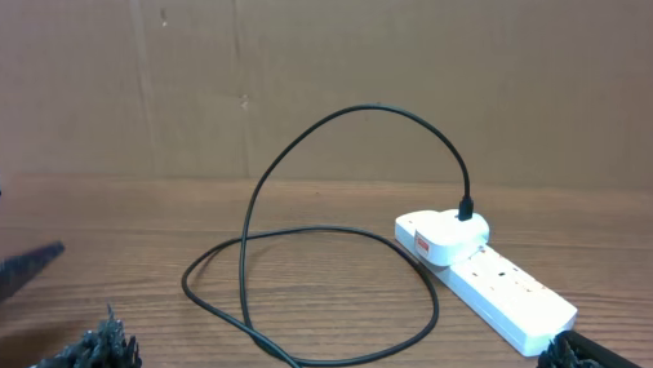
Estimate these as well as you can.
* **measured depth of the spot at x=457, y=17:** 532 millimeters
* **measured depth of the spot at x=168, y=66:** 597 millimeters
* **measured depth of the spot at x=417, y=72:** 565 millimeters
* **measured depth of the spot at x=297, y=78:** 584 millimeters
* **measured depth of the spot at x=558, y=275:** 405 millimeters
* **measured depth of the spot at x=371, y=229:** 498 millimeters
